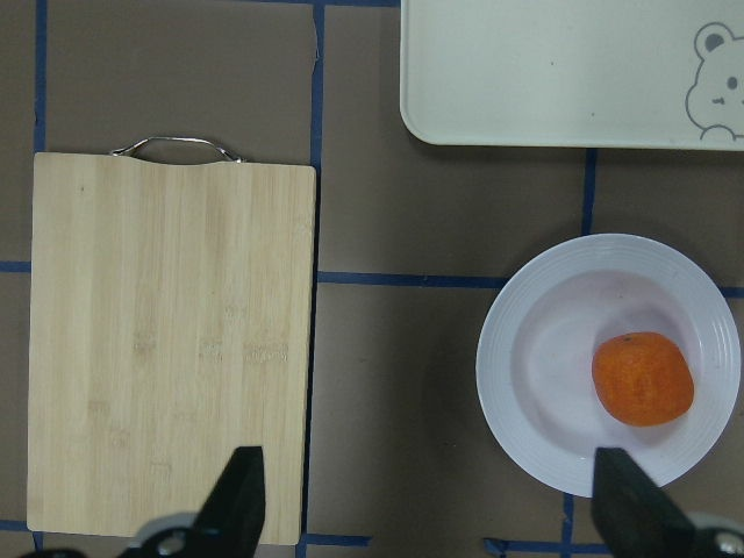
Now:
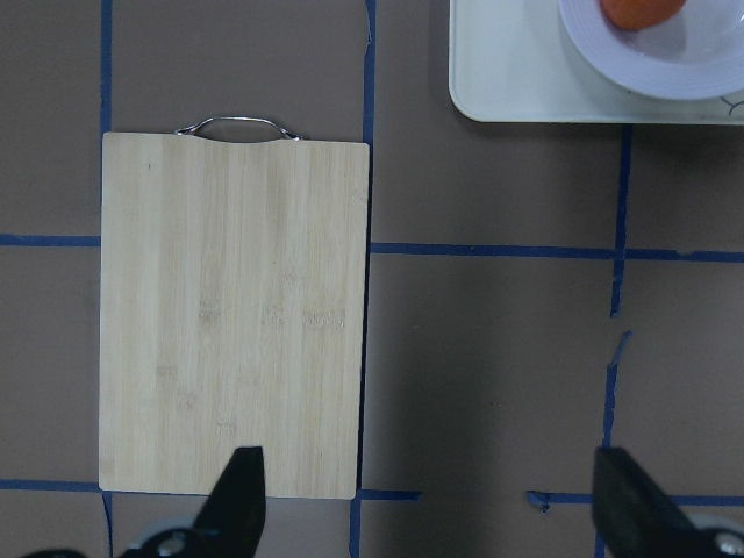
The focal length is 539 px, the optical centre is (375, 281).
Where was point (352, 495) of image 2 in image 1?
[296, 540]
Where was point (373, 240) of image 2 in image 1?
[321, 268]
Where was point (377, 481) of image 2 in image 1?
[322, 525]
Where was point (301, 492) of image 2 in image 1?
hidden
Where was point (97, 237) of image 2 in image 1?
[27, 263]
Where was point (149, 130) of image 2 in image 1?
[84, 151]
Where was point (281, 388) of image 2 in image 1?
[220, 426]
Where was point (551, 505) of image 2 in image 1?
[508, 553]
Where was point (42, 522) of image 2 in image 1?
out of view
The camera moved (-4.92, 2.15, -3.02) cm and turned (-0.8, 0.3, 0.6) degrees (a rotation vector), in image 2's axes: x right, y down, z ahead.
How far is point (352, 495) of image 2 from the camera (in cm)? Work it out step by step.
In image 1: (296, 540)
Lens distortion: small
Without the rotation = (296, 540) rotated by (0.8, -0.3, -0.6) degrees = (296, 532)
Disparity in x = 296 - 352 = -56 px
Pixels from centre = 296 - 375 = -79 px
Depth = (focal length × move right - pixels from centre × move ahead) / disparity = (539 × (-4.92) - (-79) × (-3.02)) / (-56) = (-2651.88 - 238.58) / (-56) = -2890.46 / (-56) = 51.6 cm
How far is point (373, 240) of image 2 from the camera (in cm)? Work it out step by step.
In image 1: (321, 268)
Lens distortion: small
Without the rotation = (321, 268) rotated by (0.8, -0.3, -0.6) degrees = (318, 261)
Disparity in x = 318 - 373 = -55 px
Pixels from centre = 318 - 375 = -57 px
Depth = (focal length × move right - pixels from centre × move ahead) / disparity = (539 × (-4.92) - (-57) × (-3.02)) / (-55) = (-2651.88 - 172.14) / (-55) = -2824.02 / (-55) = 51.3 cm
